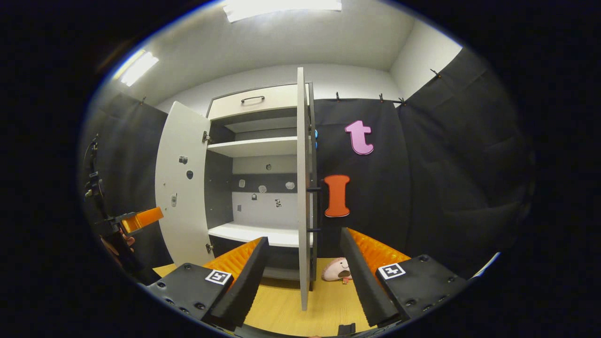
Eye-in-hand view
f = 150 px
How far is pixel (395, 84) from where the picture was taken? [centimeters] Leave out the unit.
109.6
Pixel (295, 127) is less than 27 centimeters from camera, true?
Nope.
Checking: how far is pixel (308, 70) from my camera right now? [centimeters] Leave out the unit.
129.9
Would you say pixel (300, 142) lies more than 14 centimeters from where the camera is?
Yep.
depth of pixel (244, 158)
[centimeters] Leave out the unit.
67.1
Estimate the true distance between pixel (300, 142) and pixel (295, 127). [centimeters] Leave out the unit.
44.4
